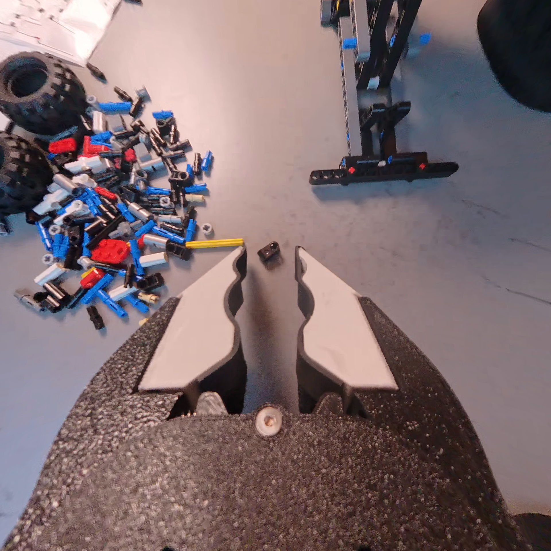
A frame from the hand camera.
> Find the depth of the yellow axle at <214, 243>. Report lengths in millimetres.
Approx. 158 millimeters.
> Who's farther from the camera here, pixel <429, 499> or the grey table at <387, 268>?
The grey table at <387, 268>.
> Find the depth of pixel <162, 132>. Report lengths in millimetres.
Approx. 176 millimeters.
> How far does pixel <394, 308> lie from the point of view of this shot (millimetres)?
Approx. 155 millimeters.
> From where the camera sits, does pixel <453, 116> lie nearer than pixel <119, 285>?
No.
